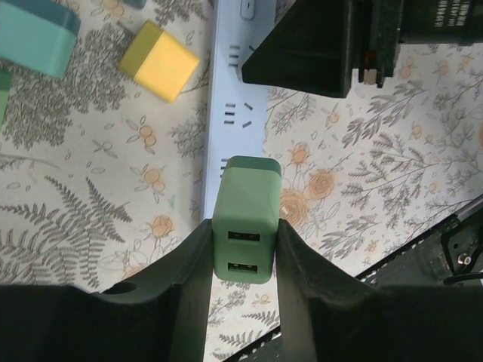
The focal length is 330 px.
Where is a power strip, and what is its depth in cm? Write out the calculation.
Location: (245, 16)
Endpoints: (209, 107), (266, 111)
Span in the image = sqrt((266 - 209)^2 + (111 - 107)^2) = 57 px
Actual span: about 4.4 cm
Distance from the camera = focal length * actual span / span in the image = 330 * 4.4 / 57 = 25.5 cm
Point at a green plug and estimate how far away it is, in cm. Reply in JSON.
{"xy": [247, 201], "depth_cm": 12.9}
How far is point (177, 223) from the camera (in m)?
0.282
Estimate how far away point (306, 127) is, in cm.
29.9
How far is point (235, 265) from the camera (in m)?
0.136
